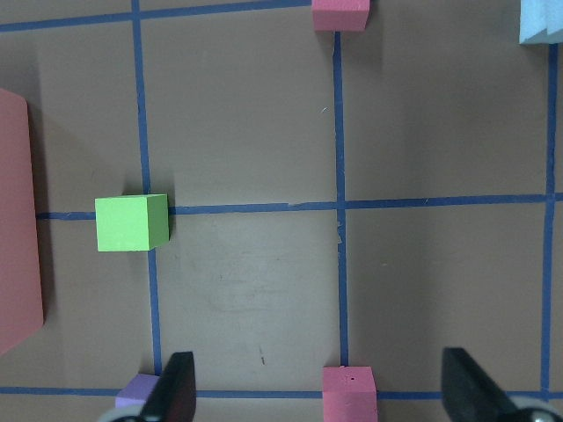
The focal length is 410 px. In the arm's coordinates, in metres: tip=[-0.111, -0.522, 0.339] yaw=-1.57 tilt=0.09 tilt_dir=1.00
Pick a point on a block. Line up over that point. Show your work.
Block: at (132, 221)
Spot straight below the gripper: (315, 243)
Error right in the image ≈ -0.199 m
Error up in the image ≈ 0.032 m
Image right, in the arm's axes = (cos(yaw), sin(yaw)) = (cos(-1.57), sin(-1.57)) = (0.001, -1.000)
Image up, in the arm's axes = (-sin(yaw), cos(yaw)) = (1.000, 0.001)
Move = error right · image right + error up · image up = -0.199 · (0.001, -1.000) + 0.032 · (1.000, 0.001) = (0.032, 0.199) m
Goal = tip + move = (-0.111, -0.522) + (0.032, 0.199) = (-0.079, -0.323) m
Length of the move = √(0.032² + 0.199²) = 0.202 m
Lined up before the move (within 0.02 m)? 0.202 ≥ 0.02, so no
